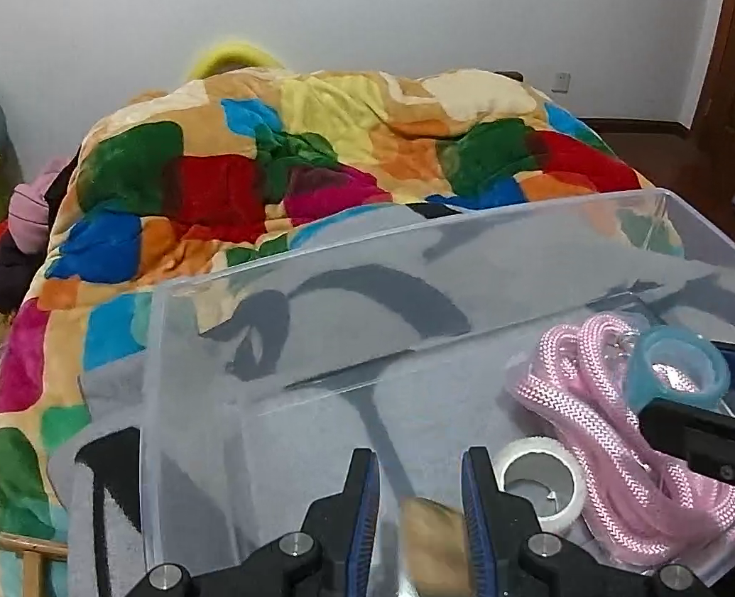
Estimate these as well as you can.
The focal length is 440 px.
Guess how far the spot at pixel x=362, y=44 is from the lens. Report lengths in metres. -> 1.369 m
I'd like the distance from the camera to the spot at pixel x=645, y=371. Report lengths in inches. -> 4.6 in
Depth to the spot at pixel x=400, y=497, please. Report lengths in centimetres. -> 16.0 cm
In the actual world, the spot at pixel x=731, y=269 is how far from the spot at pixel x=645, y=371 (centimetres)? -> 10.2 cm
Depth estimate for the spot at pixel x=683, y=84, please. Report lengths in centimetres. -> 165.9 cm
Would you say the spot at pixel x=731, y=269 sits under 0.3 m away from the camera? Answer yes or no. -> yes
